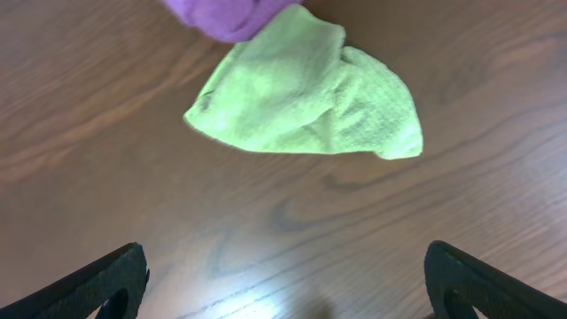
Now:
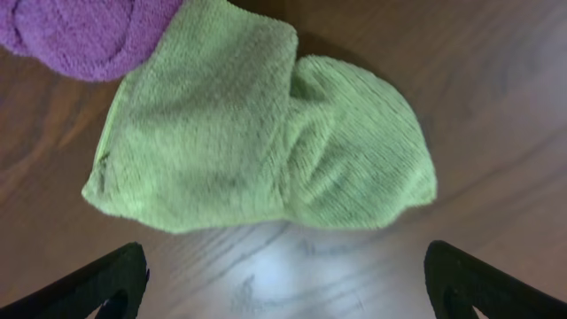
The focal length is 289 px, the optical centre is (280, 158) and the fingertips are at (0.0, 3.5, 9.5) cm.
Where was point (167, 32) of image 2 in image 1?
[271, 21]
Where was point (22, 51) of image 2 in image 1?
[187, 20]
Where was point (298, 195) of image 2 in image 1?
[334, 122]
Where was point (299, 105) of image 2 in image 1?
[343, 62]
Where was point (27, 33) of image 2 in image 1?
[198, 9]
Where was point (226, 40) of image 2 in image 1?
[304, 29]
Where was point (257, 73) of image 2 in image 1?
[322, 42]
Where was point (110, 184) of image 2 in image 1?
[215, 102]
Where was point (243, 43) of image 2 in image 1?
[314, 31]
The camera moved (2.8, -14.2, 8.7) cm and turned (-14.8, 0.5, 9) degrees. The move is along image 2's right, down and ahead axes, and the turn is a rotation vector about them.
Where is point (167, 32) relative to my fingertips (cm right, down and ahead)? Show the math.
In image 1: (271, 21)
Lens distortion: small
With the camera's turn undone = (271, 21) rotated by (14.8, -0.5, -9) degrees = (235, -82)
Disparity in y = -82 − 32 = -114 px
Pixels from centre = -82 − 158 = -240 px
Depth = (focal length × move down − pixels from centre × move ahead) ÷ disparity = (289 × (-14.2) − (-240) × 8.7) ÷ (-114) = (-4103.8 − (-2088)) ÷ (-114) = -2015.8 ÷ (-114) = 17.7 cm
Right of the camera ≈ -7.0 cm
Down from the camera ≈ -7.8 cm
From the fingertips = (right, down, depth) − fingertips = (-7.0, -7.8, 17.7) − (0.0, 3.5, 9.5) = (-7.0, -11.3, 8.2) cm
Would closing now pinch that exact spot? no
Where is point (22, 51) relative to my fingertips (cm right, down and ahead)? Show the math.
In image 1: (187, 20)
Lens distortion: small
With the camera's turn undone = (187, 20) rotated by (14.8, -0.5, -9) degrees = (137, -67)
Disparity in y = -67 − 51 = -118 px
Pixels from centre = -67 − 158 = -225 px
Depth = (focal length × move down − pixels from centre × move ahead) ÷ disparity = (289 × (-14.2) − (-225) × 8.7) ÷ (-118) = (-4103.8 − (-1957.5)) ÷ (-118) = -2146.3 ÷ (-118) = 18.2 cm
Right of the camera ≈ -16.5 cm
Down from the camera ≈ -6.8 cm
From the fingertips = (right, down, depth) − fingertips = (-16.5, -6.8, 18.2) − (0.0, 3.5, 9.5) = (-16.5, -10.3, 8.7) cm
Would closing now pinch that exact spot? no
